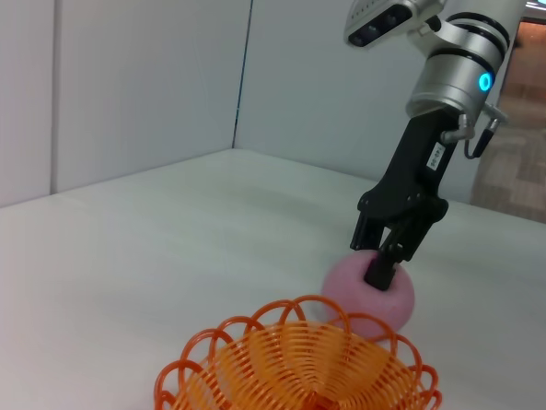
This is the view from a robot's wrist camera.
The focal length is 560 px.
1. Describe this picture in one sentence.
A robot arm with a black gripper is at a round pink object on a white surface, just behind an orange woven basket with a looped rim.
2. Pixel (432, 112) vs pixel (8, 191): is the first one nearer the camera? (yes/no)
Yes
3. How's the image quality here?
Slightly soft, evenly lit
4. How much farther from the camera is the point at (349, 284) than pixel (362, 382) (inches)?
3
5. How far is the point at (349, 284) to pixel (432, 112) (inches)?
5
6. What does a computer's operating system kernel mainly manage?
Hardware resources and processes
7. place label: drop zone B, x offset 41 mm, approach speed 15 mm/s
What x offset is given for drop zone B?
The x offset for drop zone B is 41 mm.
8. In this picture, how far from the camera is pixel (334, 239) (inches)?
22
